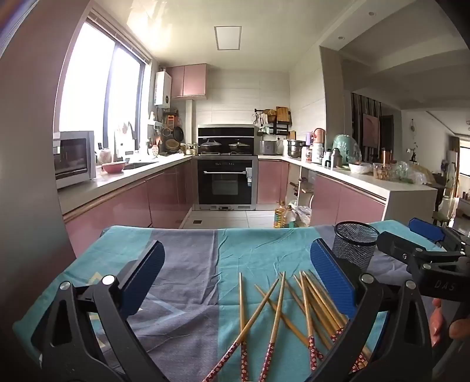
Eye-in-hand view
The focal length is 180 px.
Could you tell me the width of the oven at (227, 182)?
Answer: The real width of the oven at (227, 182) is roughly 0.84 metres.
